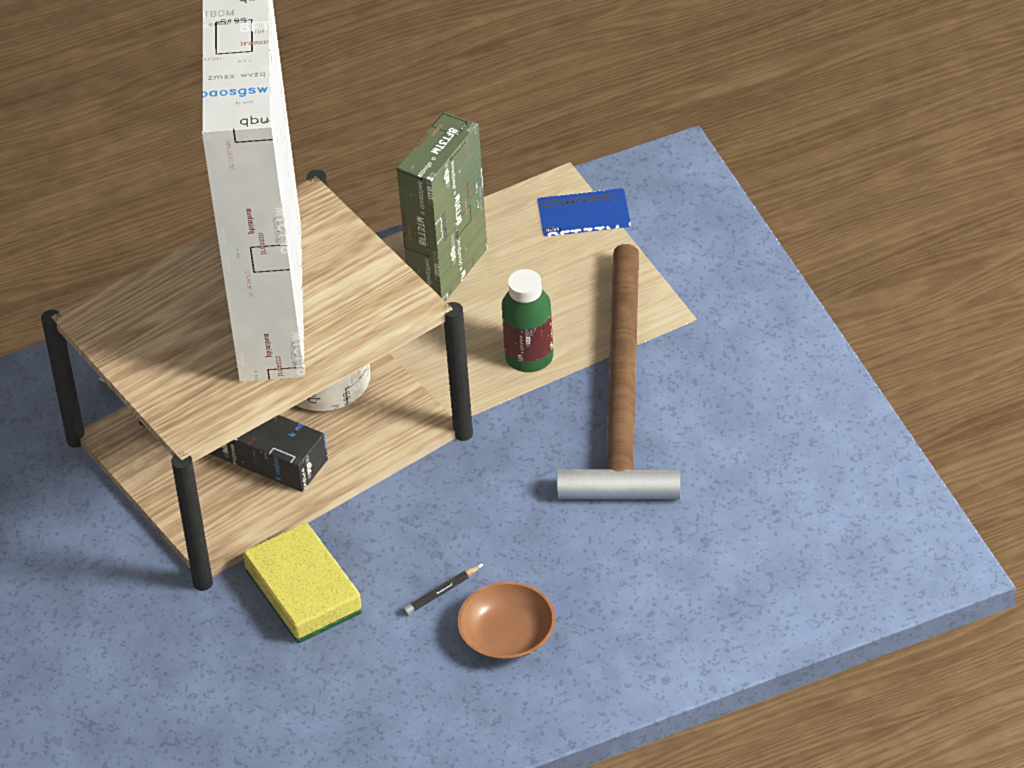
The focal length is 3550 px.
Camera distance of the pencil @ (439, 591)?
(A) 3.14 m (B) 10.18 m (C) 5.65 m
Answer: (A)
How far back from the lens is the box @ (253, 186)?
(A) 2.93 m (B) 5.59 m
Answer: (A)
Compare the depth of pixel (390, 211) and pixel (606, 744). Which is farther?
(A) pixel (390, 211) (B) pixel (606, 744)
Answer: (A)
